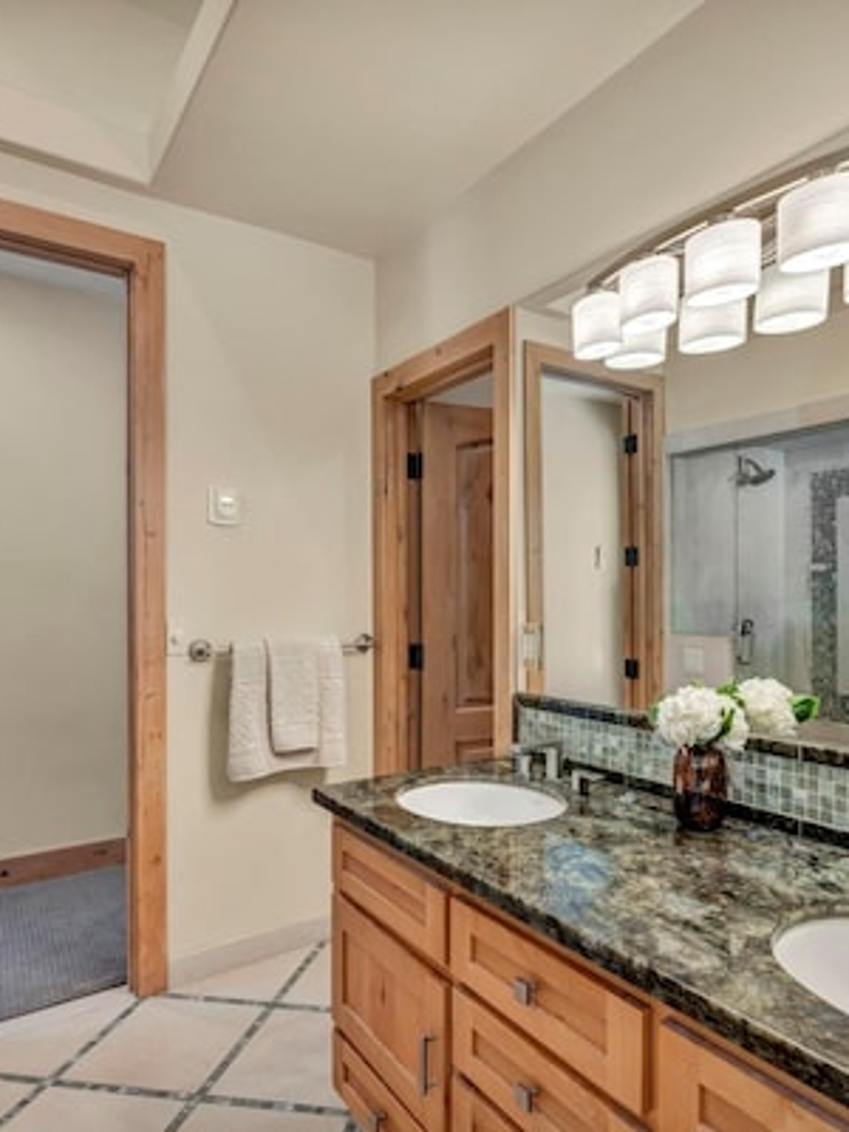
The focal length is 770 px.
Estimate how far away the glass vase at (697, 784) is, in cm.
147.8
